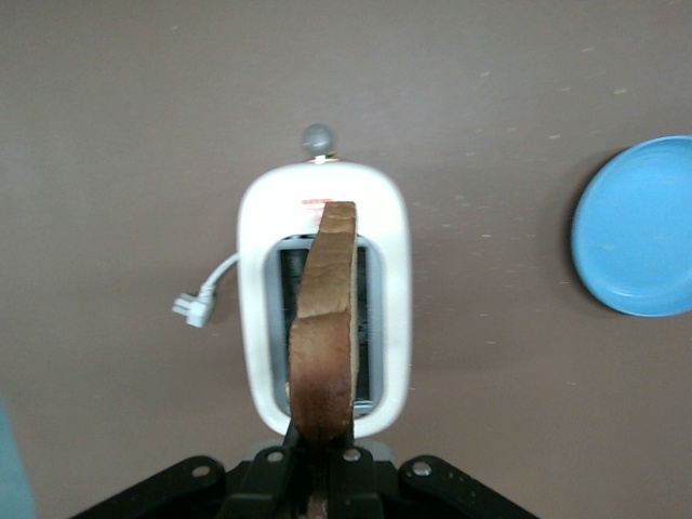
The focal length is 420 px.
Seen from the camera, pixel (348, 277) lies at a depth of 0.16 metres.
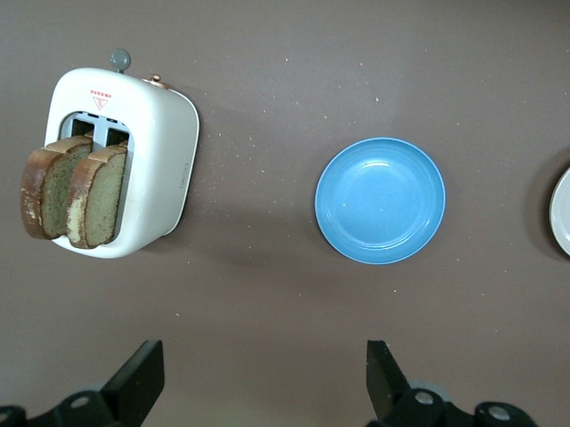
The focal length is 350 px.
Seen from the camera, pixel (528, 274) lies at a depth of 0.56 metres.
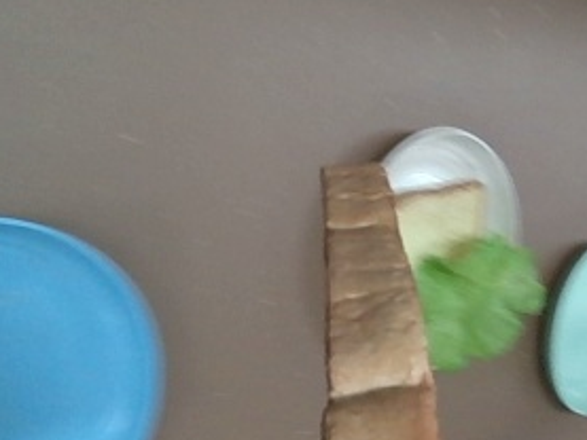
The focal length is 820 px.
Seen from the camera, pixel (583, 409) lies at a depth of 0.85 metres.
